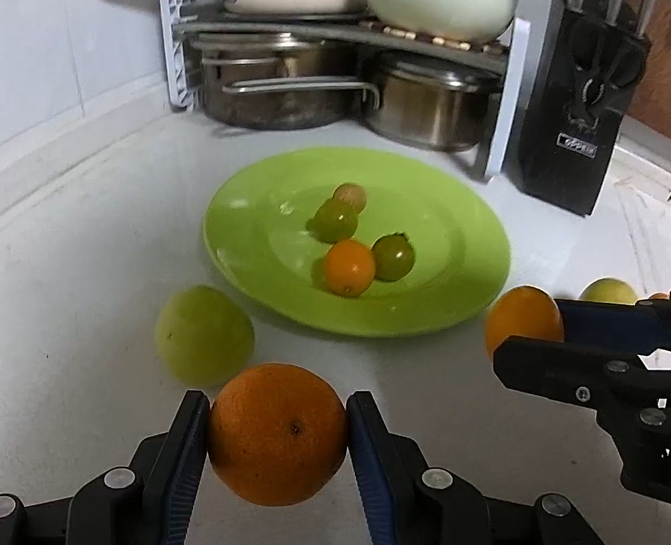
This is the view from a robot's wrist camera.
The range from the camera to the black knife block @ (580,131) is 0.330 m.
The range from the camera to the white rack @ (176,44) is 0.416 m.
The range from the camera to the spot at (464,215) is 0.314 m.
The range from the camera to the spot at (13,33) is 0.251 m.
The range from the camera to the spot at (379,195) is 0.342 m.
